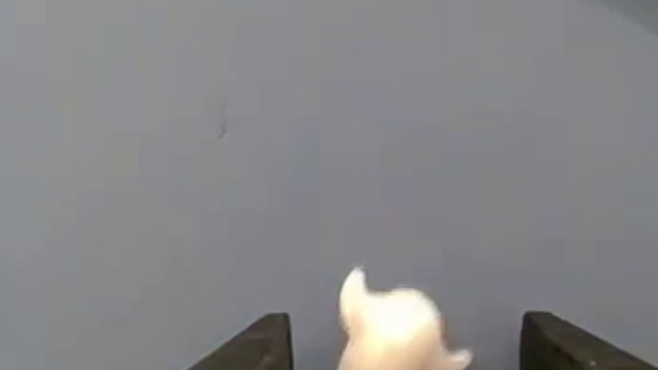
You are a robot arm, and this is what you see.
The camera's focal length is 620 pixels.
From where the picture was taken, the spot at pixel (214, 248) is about 13 centimeters away.
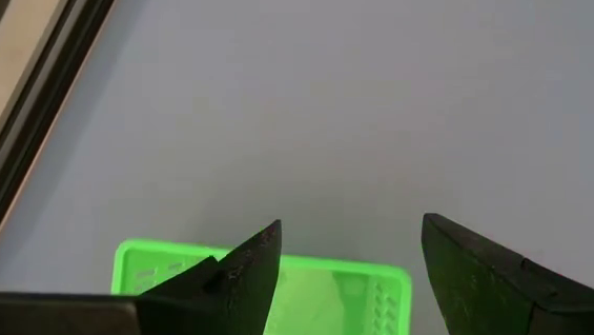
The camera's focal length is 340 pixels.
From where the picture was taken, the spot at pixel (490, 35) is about 22 centimeters away.
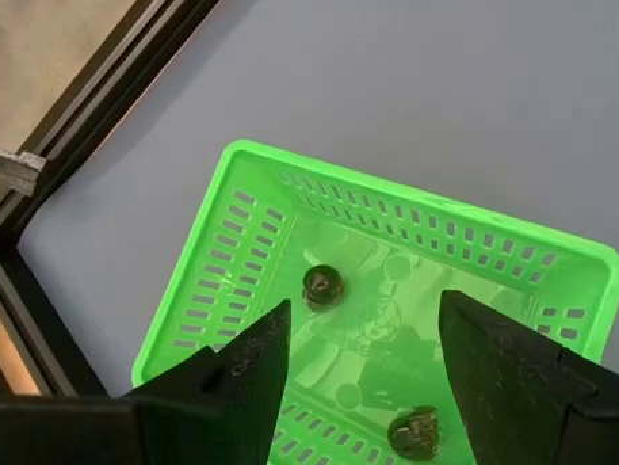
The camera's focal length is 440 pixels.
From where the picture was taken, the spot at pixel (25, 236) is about 30 centimeters away.
